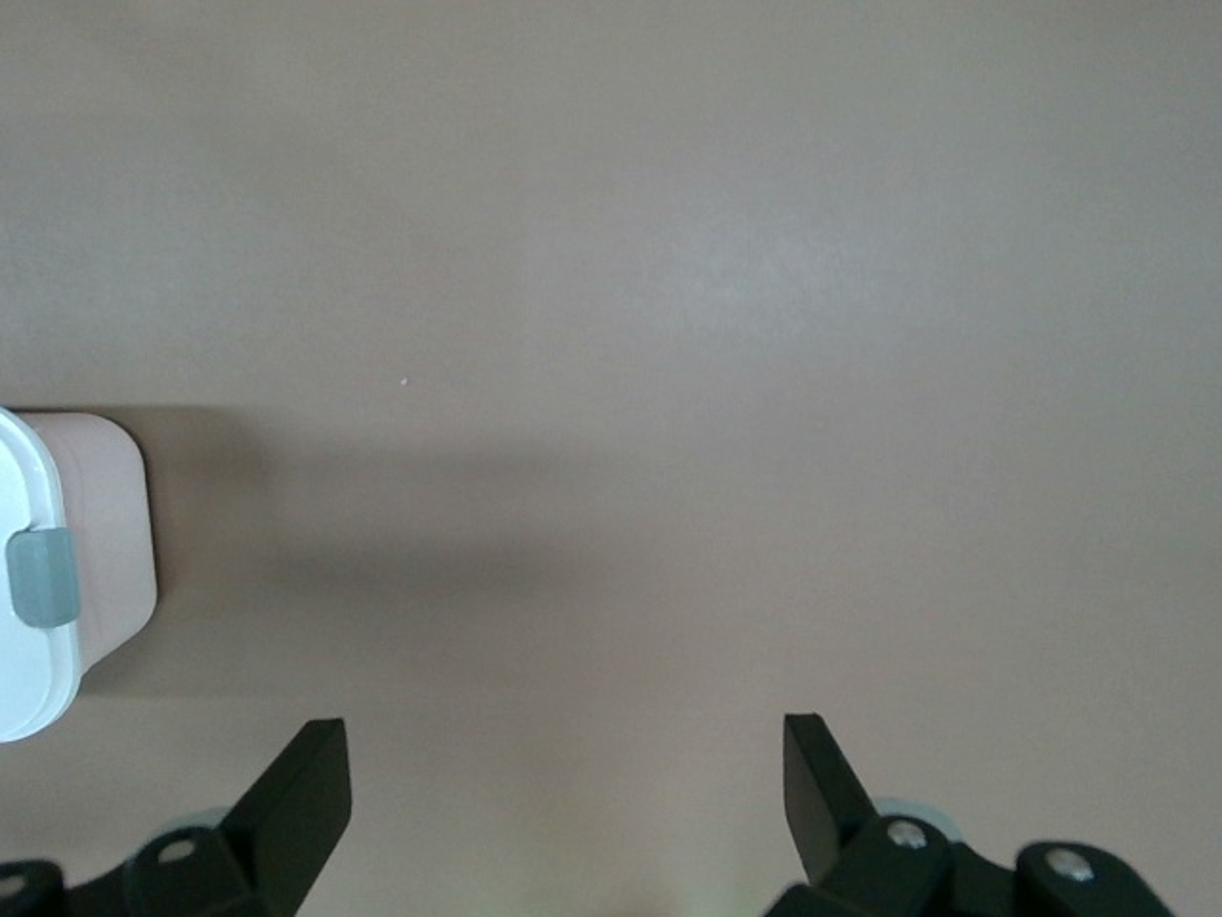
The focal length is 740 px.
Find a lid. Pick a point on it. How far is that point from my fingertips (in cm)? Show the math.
Where the fingertips would meet: at (566, 730), depth ~ 16.4 cm
Lid: at (41, 593), depth ~ 47.6 cm
Forward = object depth - fingertip depth = 47.6 - 16.4 = 31.2 cm
Right of the fingertips ~ -36.3 cm
Down from the fingertips ~ 2.6 cm
Total distance = sqrt(forward**2 + right**2 + down**2) = sqrt(31.2**2 + (-36.3)**2 + 2.6**2) = 47.9 cm
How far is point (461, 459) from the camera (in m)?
0.62
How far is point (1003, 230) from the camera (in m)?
0.58
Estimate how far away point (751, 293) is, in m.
0.59
